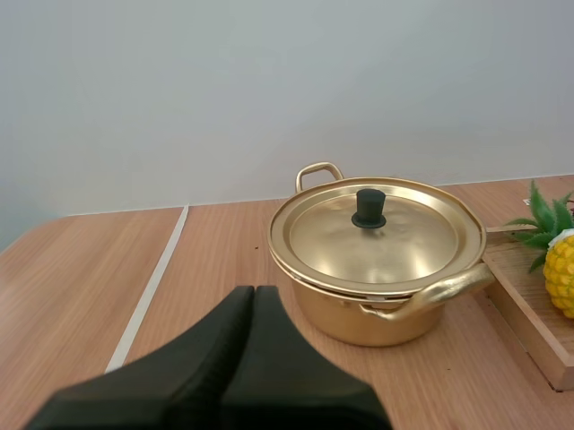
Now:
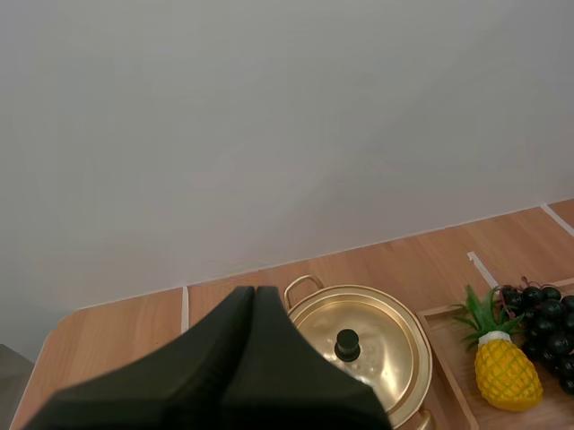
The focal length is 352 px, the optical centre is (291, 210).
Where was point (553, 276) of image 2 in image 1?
out of view
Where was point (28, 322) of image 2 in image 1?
[11, 224]
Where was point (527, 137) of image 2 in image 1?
out of view
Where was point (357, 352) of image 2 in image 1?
[382, 221]
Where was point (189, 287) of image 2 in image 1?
[191, 206]
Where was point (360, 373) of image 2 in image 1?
[383, 239]
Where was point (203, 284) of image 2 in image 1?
[207, 205]
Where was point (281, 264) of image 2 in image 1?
hidden
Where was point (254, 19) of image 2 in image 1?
out of view
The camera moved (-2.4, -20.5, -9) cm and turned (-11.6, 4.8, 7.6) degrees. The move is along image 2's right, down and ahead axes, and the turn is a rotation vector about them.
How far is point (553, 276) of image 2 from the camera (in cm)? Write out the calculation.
Match in image 1: out of view, so can't triangulate
Estimated depth ≈ 48.4 cm
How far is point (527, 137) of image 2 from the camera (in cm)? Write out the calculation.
Match in image 1: out of view, so can't triangulate
Estimated depth ≈ 48.2 cm
